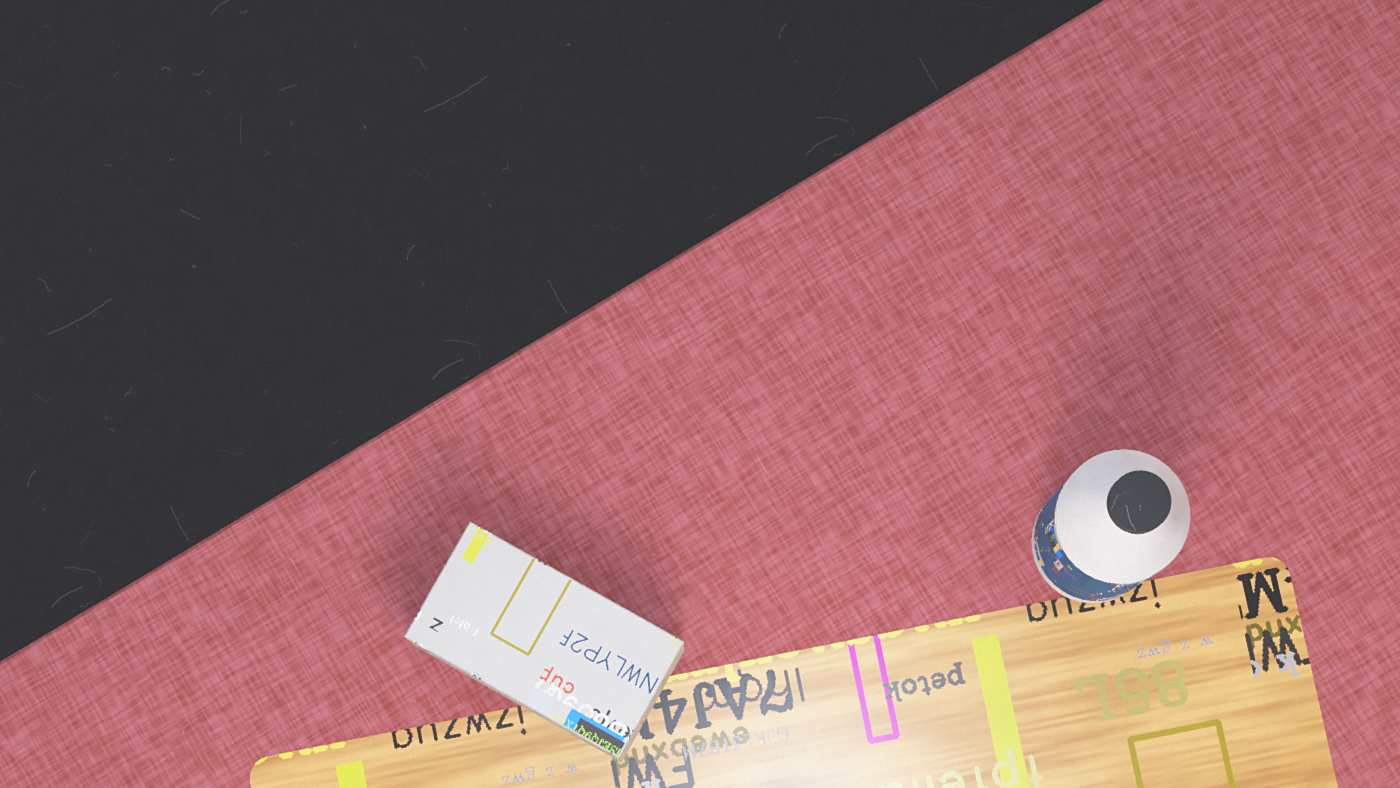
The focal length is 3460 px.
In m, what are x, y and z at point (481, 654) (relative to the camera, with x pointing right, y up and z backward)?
(-0.114, -0.135, -1.797)

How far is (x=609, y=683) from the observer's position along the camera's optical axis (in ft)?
5.888

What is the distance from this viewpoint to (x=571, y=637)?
1.798m

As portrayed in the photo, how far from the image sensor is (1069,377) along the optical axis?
1892 millimetres

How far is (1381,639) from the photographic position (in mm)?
1872

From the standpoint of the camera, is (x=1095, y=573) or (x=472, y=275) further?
(x=472, y=275)

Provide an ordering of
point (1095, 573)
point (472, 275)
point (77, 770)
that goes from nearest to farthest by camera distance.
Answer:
1. point (1095, 573)
2. point (77, 770)
3. point (472, 275)

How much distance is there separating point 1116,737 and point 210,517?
115.8cm

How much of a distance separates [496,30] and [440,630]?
46.25 inches

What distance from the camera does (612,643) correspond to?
179.7 centimetres

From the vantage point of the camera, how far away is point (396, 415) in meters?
2.847

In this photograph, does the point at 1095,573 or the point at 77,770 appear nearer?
the point at 1095,573

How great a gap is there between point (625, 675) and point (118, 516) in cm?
112.9

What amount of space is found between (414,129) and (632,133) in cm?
18.2

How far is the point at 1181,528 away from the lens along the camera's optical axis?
1.725 m

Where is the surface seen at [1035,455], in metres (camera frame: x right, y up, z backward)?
(0.183, -0.034, -1.886)

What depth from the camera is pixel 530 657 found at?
1.796m

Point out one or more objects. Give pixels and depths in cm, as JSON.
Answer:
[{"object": "bottle", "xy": [1111, 526], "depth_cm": 169.8}]
